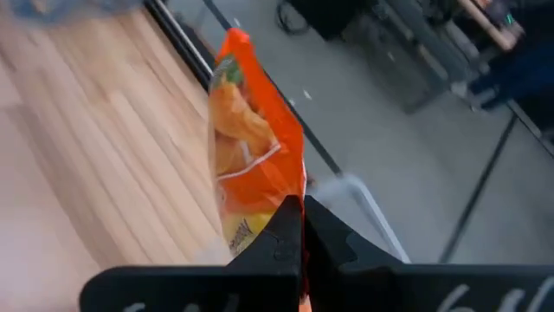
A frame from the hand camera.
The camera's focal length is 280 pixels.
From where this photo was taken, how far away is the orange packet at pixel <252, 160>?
0.12 m.

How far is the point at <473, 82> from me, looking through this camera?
2.65 m.

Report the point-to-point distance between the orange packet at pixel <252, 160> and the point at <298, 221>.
0.04 m.

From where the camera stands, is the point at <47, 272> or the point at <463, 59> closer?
The point at <47, 272>.

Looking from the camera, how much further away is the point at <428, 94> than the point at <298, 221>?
2.42 m.

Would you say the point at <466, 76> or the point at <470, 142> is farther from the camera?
The point at <470, 142>.

